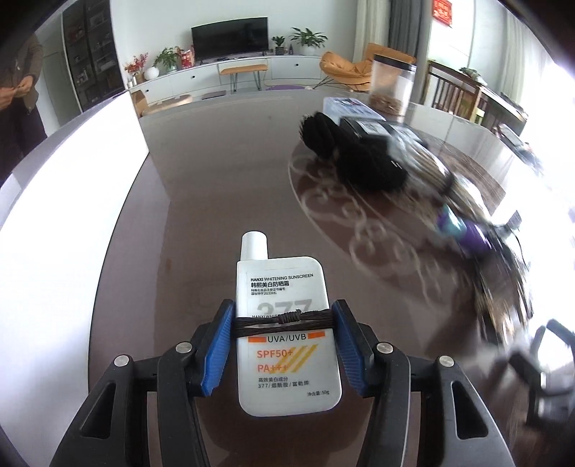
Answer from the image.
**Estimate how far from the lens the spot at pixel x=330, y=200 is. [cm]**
About 17.3 cm.

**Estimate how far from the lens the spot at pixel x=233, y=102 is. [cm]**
About 34.4 cm.

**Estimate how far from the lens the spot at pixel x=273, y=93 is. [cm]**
About 37.1 cm.

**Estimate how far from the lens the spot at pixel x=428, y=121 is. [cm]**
About 33.3 cm.

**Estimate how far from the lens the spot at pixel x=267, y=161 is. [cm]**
About 20.8 cm.

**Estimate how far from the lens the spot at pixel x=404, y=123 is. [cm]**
About 30.2 cm.

